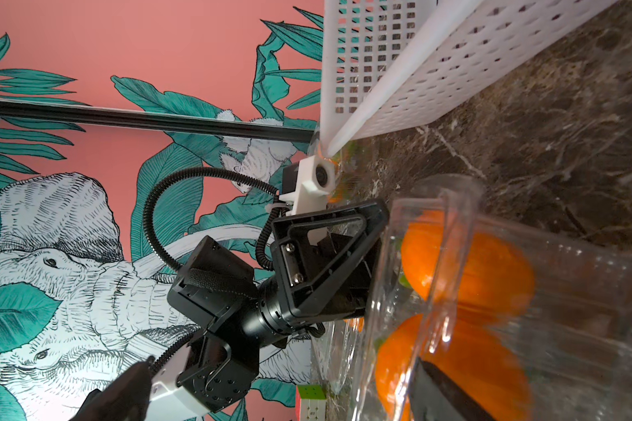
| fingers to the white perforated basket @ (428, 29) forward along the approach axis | 6.6 centimeters. |
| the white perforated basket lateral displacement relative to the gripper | Right: 5.8 centimeters. |
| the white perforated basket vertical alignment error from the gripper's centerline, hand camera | Up: 10.1 centimeters. |
